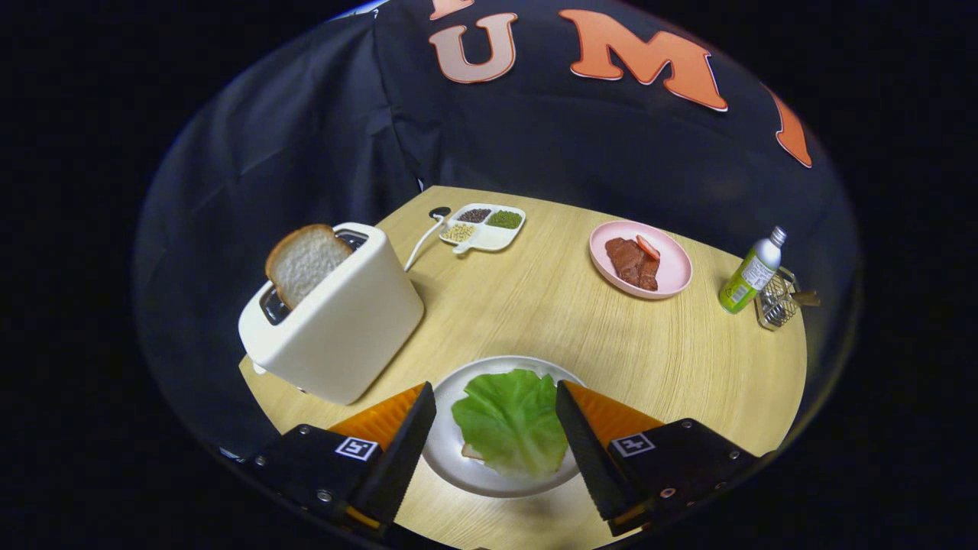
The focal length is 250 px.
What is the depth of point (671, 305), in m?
0.340
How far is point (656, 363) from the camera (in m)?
0.279
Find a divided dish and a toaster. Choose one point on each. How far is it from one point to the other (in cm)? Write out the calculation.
Divided dish: pixel (484, 227), depth ~ 49.6 cm
Toaster: pixel (336, 320), depth ~ 20.7 cm
Difference in the image plane ~ 21.7 cm
Depth difference = 49.6 - 20.7 = 28.9 cm
Total distance = sqrt(difference in the image plane**2 + depth difference**2) = sqrt(21.7**2 + 28.9**2) = 36.1 cm
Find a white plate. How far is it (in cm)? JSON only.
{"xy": [458, 466], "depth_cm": 19.6}
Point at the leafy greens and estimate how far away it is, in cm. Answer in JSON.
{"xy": [510, 419], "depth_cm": 21.8}
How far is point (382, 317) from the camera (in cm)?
26.8
